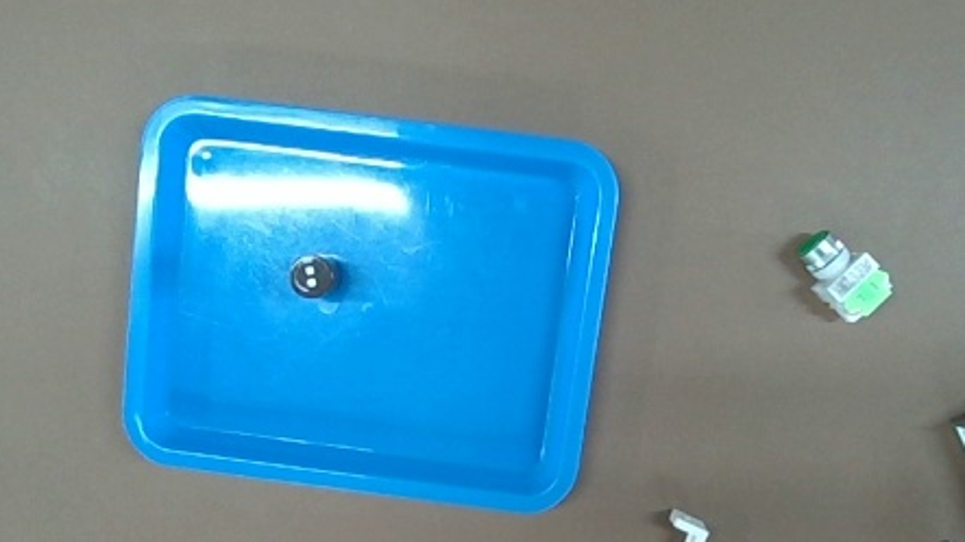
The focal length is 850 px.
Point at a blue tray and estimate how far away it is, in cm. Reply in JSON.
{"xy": [432, 379], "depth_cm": 62.5}
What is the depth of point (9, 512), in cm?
65.2
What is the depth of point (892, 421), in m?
0.621
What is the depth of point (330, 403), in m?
0.630
